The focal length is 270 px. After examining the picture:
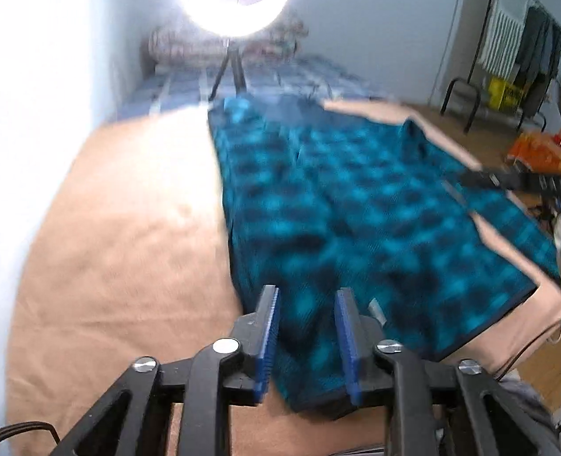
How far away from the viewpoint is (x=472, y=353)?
0.225m

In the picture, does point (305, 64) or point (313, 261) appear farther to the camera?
point (305, 64)

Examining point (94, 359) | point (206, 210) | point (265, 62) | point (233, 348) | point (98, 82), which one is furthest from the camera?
point (265, 62)

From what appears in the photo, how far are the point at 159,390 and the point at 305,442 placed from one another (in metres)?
0.181

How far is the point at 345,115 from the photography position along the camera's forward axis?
639 mm

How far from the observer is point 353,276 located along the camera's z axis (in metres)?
0.273

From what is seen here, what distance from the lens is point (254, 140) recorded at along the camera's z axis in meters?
0.458

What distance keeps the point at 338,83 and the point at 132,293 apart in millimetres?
1108

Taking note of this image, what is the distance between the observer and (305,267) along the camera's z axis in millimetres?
282

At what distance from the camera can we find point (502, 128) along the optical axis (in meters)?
2.150

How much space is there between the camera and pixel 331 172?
1.432ft

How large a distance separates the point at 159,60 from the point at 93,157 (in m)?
0.790

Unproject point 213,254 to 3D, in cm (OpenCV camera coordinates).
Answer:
(-8.1, 3.2, 32.0)

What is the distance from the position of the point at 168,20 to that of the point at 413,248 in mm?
1272

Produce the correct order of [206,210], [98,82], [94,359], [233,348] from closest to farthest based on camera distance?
[233,348] → [94,359] → [206,210] → [98,82]

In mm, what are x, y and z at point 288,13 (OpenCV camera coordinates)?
(12, -1025, 1006)

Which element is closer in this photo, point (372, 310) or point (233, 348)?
point (233, 348)

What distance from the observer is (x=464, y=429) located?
44 mm

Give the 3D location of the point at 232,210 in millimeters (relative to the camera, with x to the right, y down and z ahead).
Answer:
(-63, -23, 353)

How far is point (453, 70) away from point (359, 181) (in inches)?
102.45

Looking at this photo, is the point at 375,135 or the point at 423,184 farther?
the point at 375,135

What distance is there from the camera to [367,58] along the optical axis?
1.817 metres
